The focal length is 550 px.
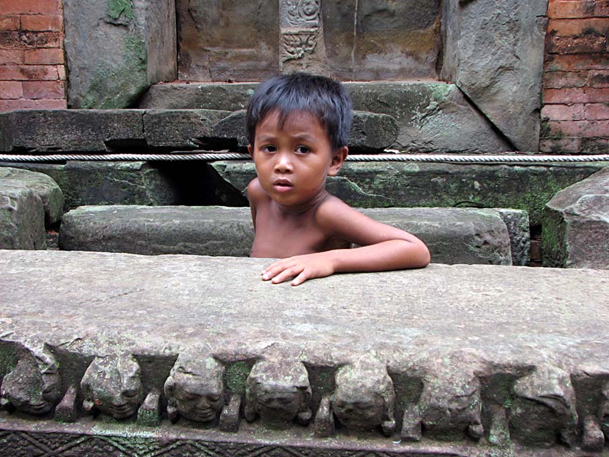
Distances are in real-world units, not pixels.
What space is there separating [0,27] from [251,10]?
1765mm

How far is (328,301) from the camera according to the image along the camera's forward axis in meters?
1.25

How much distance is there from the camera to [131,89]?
3643 millimetres

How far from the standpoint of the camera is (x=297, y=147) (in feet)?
5.16

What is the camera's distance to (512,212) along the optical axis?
2410 millimetres

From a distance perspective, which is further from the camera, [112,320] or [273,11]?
[273,11]

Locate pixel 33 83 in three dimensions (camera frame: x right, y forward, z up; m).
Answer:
(-1.77, 3.60, 0.94)

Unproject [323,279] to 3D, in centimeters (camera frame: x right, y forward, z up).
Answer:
(5, 142, -13)

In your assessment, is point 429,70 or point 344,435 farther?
point 429,70

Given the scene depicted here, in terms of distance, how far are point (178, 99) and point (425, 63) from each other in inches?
73.3

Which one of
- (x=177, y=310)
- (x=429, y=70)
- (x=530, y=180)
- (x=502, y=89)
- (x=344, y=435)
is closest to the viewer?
(x=344, y=435)

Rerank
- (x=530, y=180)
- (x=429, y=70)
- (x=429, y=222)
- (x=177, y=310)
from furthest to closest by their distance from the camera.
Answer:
(x=429, y=70), (x=530, y=180), (x=429, y=222), (x=177, y=310)

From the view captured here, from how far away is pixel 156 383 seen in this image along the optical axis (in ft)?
3.35

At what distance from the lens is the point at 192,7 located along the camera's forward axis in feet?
14.0

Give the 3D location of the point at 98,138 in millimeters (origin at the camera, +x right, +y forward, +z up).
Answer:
(-1052, 2820, 458)

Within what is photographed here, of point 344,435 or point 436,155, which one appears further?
point 436,155

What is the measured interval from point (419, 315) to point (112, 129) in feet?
7.08

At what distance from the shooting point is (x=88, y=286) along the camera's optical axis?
132cm

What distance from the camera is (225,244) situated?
221 centimetres

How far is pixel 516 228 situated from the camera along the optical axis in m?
2.41

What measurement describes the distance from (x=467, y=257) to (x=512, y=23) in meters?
1.97

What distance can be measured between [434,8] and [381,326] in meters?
3.63

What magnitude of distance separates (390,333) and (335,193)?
1.62 metres
